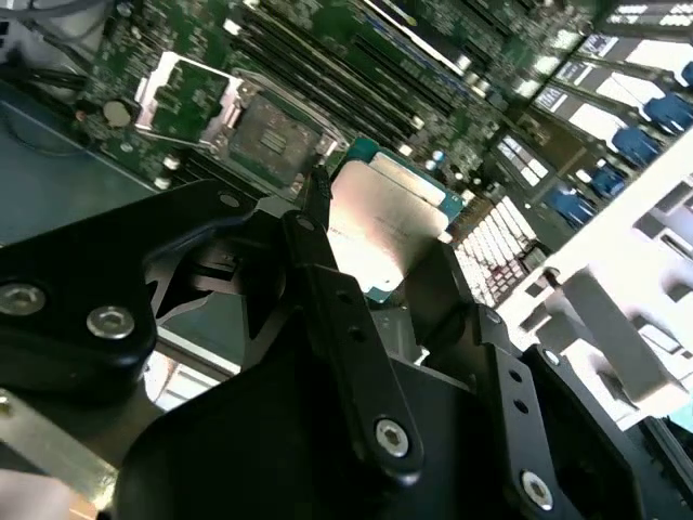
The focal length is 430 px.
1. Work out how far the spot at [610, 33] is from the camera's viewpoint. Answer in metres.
0.271m.
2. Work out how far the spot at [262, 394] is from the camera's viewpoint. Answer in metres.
0.070m.
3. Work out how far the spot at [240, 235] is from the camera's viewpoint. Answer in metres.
0.106m.
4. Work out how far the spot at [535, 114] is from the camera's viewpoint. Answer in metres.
0.299m.
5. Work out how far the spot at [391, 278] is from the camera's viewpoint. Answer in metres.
0.166m.
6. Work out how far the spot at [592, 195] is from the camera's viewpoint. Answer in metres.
0.228m.
